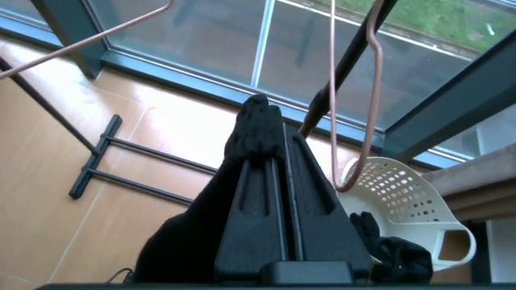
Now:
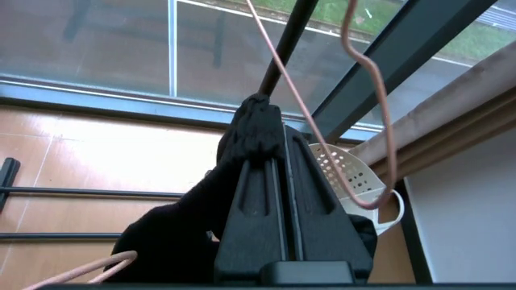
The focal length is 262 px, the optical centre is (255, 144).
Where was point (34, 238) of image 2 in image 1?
[119, 182]
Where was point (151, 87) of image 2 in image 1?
[236, 75]
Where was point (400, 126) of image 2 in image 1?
[492, 159]
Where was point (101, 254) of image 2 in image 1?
[163, 210]
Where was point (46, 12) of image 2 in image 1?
[166, 0]
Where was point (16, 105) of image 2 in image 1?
[129, 74]
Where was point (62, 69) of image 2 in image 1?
[167, 49]
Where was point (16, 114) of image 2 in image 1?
[127, 81]
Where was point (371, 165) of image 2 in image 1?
[445, 195]
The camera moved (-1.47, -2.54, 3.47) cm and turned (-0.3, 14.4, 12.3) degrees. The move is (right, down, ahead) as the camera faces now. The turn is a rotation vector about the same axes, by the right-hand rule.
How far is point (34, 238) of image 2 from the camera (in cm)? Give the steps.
In image 1: (119, 182)
Lens distortion: small
Corrected for the turn = (119, 182) rotated by (0.3, -14.4, -12.3) degrees = (36, 229)
Disparity in y = 229 - 238 = -9 px, too small to triangulate
Depth by eye: about 90.9 cm
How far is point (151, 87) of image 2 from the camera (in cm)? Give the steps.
In image 1: (236, 75)
Lens distortion: small
Corrected for the turn = (236, 75) rotated by (0.3, -14.4, -12.3) degrees = (152, 83)
Disparity in y = 83 - 87 = -4 px, too small to triangulate
Depth by eye: about 118.4 cm
